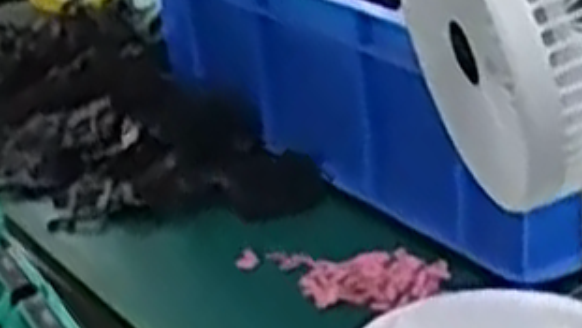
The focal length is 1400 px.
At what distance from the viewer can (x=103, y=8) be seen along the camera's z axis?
128.7 centimetres

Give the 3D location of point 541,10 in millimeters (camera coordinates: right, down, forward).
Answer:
(105, -64, 584)

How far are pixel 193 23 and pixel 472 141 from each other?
463 millimetres

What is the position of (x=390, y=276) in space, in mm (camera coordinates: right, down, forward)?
(62, 70, 869)

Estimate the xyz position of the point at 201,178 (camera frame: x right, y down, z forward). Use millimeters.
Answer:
(-67, 11, 1051)

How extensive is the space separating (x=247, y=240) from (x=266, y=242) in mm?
14

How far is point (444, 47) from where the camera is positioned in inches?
26.28

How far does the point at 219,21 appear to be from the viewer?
1.06 m

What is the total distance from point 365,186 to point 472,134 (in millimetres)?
306

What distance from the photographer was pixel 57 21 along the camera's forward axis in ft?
4.18

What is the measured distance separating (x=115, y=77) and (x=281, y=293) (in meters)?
0.35

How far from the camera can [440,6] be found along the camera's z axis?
0.65 m

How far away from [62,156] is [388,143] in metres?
0.28

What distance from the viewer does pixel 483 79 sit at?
632 millimetres

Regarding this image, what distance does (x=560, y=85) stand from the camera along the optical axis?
587 mm

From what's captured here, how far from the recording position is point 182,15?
1100 mm

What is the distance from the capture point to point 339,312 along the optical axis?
85.8cm
